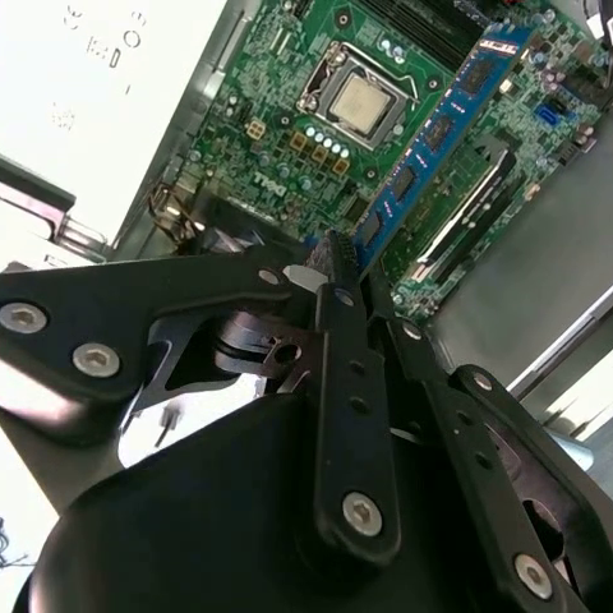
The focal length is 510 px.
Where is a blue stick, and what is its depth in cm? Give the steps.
Location: (454, 110)
Edge pixels: (358, 250), (515, 25)
Span in pixels = √((515 - 358)² + (250 - 25)²) = 274 px
Actual span ≈ 7.8 cm
Depth = focal length × actual span / span in pixels = 510 × 7.8 / 274 = 14.5 cm
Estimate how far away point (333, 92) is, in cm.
34.4
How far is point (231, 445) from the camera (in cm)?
7.6
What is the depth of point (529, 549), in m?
0.071
